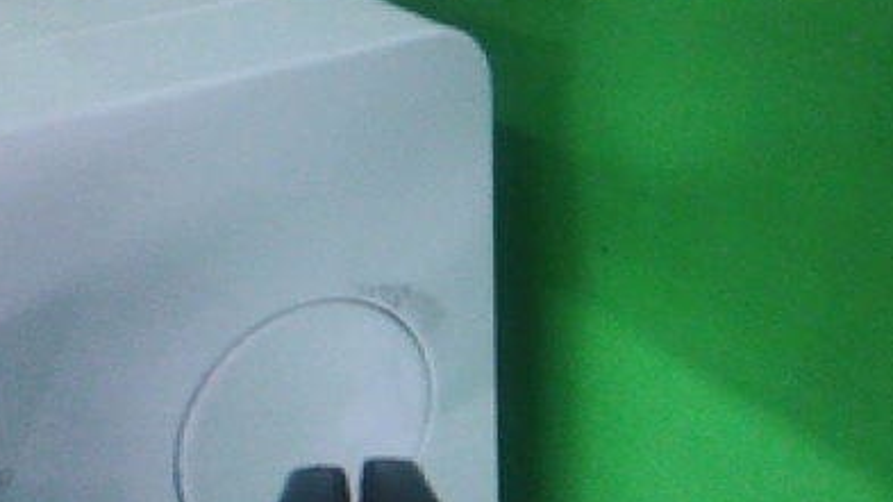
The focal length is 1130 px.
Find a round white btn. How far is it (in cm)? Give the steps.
Location: (262, 407)
Opposite edges: (176, 480), (418, 344)
Apparent size = √((418 − 176)² + (480 − 344)²) = 278 px
True size ≈ 3.4 cm
Distance = focal length × true size / apparent size = 1130 × 3.4 / 278 = 13.8 cm
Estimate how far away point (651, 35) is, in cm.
13.2
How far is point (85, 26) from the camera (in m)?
0.144
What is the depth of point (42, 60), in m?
0.131
